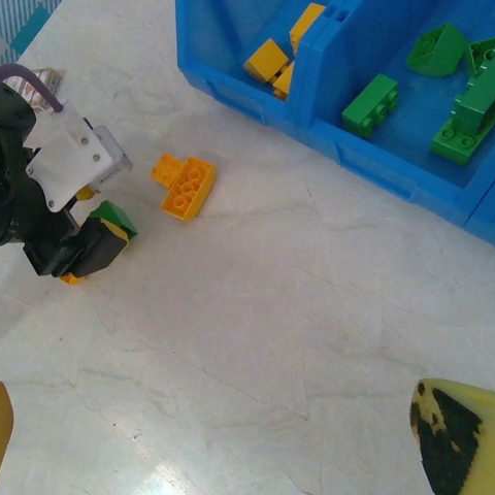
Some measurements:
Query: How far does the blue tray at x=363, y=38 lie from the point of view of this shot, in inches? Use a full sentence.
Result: The blue tray at x=363, y=38 appears at a camera distance of 12.6 inches.
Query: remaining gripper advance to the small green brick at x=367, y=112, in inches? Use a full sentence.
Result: The approach depth from the fingertips to the small green brick at x=367, y=112 is about 11.7 inches.
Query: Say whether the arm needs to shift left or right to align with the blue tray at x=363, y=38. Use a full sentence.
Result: With respect to the fingers, the blue tray at x=363, y=38 is located on the right.
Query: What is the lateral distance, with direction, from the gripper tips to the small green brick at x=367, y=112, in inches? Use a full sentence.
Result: For the fingers to line up with the small green brick at x=367, y=112, the hand should shift 5.5 inches right.
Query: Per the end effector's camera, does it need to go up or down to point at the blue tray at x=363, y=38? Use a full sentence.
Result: In this camera frame, the fingers aim at the blue tray at x=363, y=38 once they move up.
